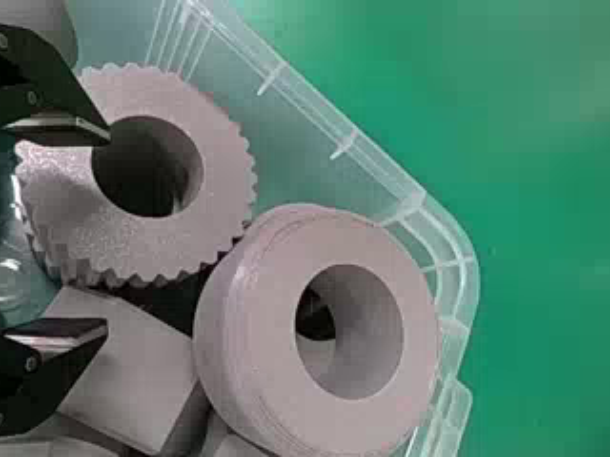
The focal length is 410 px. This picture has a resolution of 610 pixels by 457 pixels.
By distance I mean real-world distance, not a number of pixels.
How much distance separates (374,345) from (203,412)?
9.2 cm

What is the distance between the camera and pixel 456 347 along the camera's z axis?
0.658 feet

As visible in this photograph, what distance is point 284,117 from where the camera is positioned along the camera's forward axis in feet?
0.675

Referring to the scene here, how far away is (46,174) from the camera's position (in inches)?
6.33

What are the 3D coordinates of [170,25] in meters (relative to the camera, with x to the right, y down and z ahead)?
(-0.064, -0.097, 0.193)

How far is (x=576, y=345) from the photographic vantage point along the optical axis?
47.6 cm

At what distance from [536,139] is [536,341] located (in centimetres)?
26.8

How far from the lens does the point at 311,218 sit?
16.1 cm

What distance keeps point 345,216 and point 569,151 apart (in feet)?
1.805

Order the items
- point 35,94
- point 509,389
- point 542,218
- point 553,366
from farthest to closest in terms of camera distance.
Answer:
point 542,218
point 553,366
point 509,389
point 35,94

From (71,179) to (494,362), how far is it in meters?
0.405

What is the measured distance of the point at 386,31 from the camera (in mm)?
479

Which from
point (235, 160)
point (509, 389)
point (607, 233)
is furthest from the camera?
point (607, 233)

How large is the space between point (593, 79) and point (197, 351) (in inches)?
30.66

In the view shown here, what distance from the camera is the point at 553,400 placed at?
43.4cm

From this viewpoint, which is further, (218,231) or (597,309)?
(597,309)

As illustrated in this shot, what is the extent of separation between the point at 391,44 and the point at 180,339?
0.422m

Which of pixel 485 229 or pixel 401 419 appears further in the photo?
pixel 485 229

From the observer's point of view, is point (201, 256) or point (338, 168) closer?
point (201, 256)

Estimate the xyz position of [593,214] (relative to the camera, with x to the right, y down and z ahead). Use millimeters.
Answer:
(387, -19, 569)

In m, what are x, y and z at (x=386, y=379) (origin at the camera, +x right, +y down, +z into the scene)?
(0.031, 0.059, 0.162)

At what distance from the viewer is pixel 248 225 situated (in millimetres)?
209

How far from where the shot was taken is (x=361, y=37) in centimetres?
45.8
